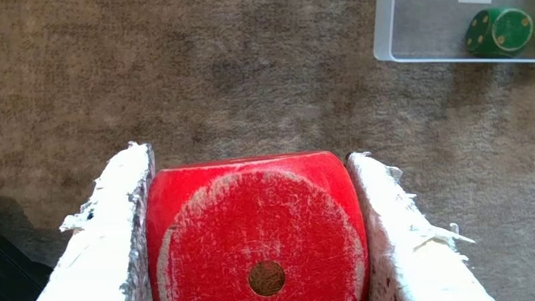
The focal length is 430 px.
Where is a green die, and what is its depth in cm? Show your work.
Location: (498, 36)
Edges: (498, 7), (498, 57)
Size in pixels = 57 − 7 = 50 px
Actual size ≈ 5.4 cm
Depth = focal length × actual size / size in pixels = 430 × 5.4 / 50 = 46.4 cm
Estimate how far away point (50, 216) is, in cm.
57.3
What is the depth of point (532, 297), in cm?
58.8
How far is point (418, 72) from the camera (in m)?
0.528
